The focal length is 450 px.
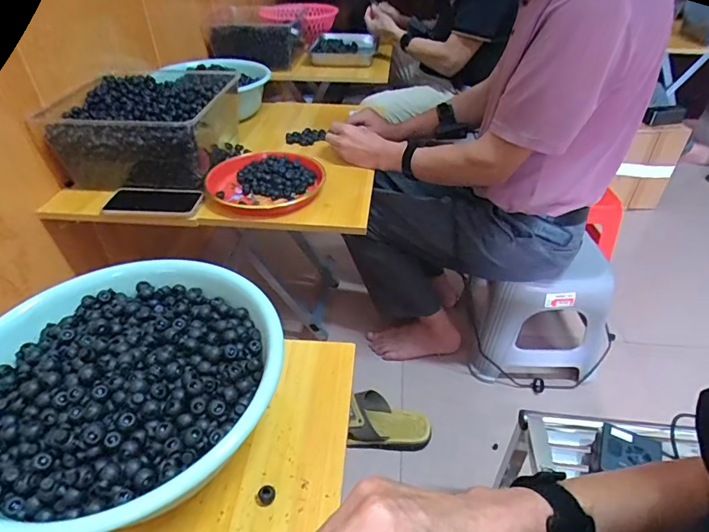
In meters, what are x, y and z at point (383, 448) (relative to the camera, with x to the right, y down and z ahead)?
(0.064, 0.397, 0.977)

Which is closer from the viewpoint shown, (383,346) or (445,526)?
(445,526)

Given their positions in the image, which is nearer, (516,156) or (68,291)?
(68,291)

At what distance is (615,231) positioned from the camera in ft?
4.567

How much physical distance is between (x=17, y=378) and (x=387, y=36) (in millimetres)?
1359

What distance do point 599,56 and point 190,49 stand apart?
1115 mm

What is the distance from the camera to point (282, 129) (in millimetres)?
1198

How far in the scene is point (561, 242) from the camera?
882 millimetres

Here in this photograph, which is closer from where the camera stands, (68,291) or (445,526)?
(445,526)

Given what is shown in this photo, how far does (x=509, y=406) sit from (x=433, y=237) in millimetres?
468

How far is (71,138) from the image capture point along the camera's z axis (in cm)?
79.4

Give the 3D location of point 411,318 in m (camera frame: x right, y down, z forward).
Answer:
(0.146, 0.137, 1.163)

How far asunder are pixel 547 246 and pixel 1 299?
96.9 centimetres

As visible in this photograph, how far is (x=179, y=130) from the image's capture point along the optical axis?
762mm

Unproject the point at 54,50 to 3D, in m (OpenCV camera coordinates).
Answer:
(-0.549, -0.394, 0.823)

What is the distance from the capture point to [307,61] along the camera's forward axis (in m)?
1.364

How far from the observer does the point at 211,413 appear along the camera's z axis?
0.400m

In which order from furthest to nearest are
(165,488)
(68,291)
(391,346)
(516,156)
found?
(391,346)
(516,156)
(68,291)
(165,488)

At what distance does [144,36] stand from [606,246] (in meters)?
1.443

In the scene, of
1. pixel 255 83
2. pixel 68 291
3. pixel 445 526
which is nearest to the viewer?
pixel 445 526

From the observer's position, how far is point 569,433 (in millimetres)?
686

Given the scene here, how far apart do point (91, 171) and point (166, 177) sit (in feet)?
0.457

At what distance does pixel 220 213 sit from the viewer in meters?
0.792
